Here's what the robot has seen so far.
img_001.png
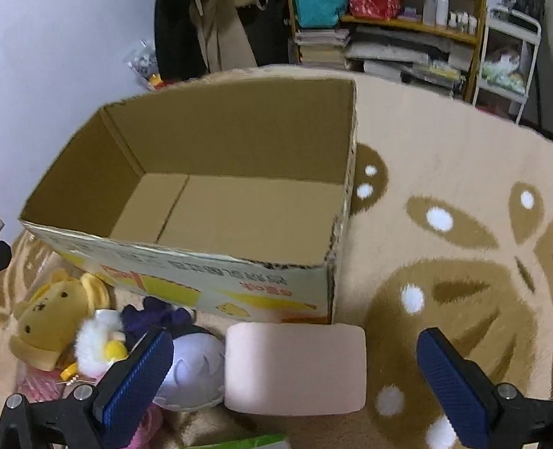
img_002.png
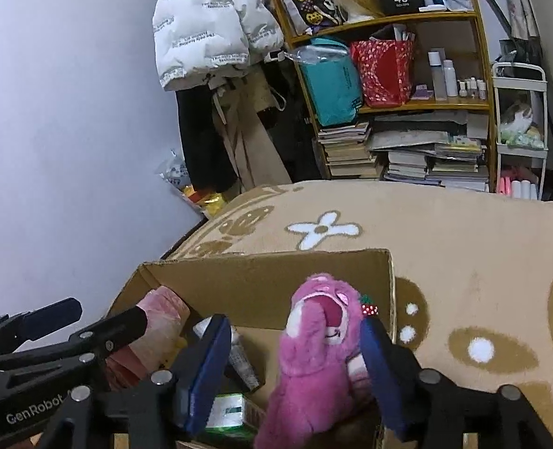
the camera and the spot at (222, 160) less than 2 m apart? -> yes
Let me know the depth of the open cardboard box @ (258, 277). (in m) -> 0.237
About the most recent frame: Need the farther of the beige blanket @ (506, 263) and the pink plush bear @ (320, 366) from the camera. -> beige blanket
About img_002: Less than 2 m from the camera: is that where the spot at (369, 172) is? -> yes
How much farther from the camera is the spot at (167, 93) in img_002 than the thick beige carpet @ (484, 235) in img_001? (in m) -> 0.962
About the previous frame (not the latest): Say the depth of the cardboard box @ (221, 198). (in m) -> 0.278
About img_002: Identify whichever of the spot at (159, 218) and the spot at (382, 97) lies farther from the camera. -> spot at (159, 218)
